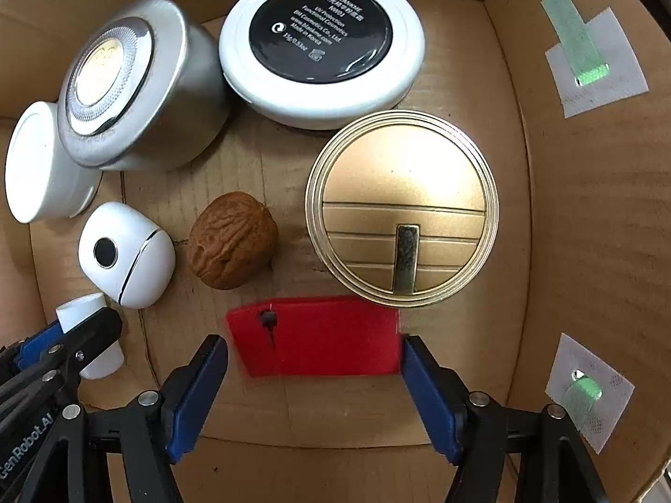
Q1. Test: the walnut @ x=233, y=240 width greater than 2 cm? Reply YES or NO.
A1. YES.

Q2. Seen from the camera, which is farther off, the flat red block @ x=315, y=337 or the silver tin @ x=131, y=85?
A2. The flat red block.

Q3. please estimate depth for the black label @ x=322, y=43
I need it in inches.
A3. 3.0 in.

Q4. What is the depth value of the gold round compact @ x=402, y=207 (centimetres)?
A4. 8.4 cm.

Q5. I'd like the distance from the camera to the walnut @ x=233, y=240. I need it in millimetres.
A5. 104 mm.

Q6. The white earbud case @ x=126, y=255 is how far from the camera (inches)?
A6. 4.4 in.

